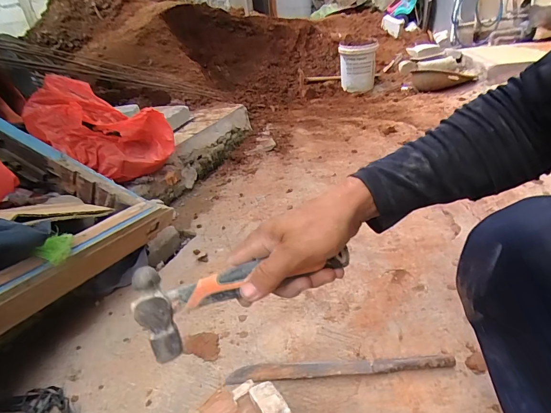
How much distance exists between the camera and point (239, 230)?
3.771ft

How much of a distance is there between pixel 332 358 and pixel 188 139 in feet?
3.722

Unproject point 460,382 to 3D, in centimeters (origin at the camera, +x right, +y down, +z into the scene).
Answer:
(33.0, 31.3, 61.3)

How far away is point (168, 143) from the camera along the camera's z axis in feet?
4.199

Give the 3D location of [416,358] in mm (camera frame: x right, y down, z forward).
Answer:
(264, 286, 646)

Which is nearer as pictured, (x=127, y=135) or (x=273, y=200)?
(x=127, y=135)

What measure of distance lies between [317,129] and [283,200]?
1.021 meters

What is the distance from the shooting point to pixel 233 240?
110.4 centimetres

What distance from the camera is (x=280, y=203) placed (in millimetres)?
1311

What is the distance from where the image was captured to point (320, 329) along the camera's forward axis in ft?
2.473

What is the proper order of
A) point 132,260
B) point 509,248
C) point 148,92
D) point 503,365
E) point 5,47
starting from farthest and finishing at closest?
1. point 148,92
2. point 5,47
3. point 132,260
4. point 503,365
5. point 509,248

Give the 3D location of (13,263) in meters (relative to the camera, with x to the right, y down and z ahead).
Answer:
(-0.497, 0.109, 0.652)

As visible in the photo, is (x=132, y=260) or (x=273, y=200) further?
(x=273, y=200)

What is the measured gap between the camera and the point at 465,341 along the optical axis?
68.8 centimetres

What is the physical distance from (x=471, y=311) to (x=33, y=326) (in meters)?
0.944

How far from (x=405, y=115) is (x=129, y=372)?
7.340 feet

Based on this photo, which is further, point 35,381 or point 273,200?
point 273,200

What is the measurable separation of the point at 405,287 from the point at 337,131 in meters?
1.447

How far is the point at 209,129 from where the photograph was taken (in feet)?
5.471

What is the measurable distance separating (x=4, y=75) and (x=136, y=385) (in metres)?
1.105

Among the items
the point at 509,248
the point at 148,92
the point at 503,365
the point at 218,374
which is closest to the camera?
the point at 509,248

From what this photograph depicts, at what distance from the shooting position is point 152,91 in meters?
2.154

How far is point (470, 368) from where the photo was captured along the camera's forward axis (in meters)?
0.637
